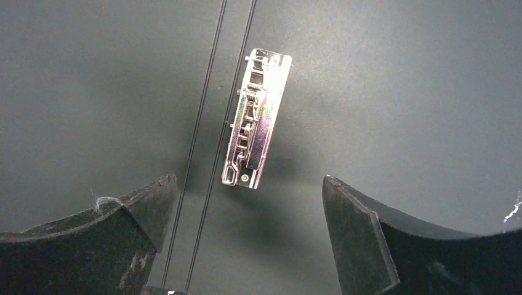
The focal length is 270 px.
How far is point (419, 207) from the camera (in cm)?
21.3
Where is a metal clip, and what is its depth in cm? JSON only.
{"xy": [260, 93], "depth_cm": 19.2}
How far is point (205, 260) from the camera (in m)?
0.22
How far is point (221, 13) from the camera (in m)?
0.18
